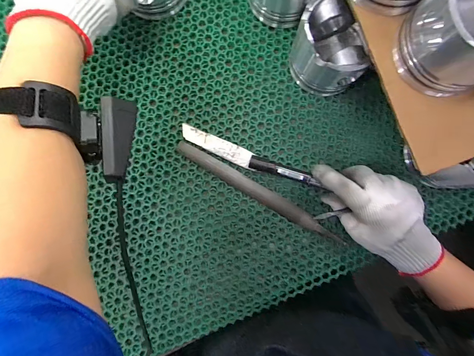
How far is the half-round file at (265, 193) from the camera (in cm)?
35.6
